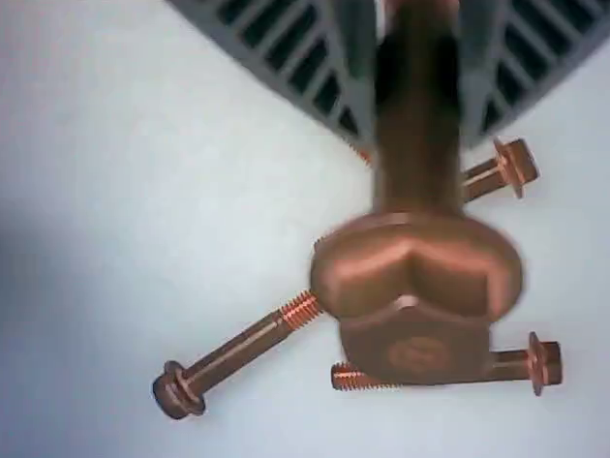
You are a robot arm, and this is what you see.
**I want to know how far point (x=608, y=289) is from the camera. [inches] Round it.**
11 in

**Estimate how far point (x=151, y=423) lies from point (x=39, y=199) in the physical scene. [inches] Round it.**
7 in

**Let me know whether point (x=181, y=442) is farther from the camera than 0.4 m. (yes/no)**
no

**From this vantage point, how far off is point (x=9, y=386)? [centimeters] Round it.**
30 cm

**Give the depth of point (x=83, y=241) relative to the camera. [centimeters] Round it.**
32 cm

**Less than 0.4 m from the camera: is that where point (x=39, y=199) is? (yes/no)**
yes

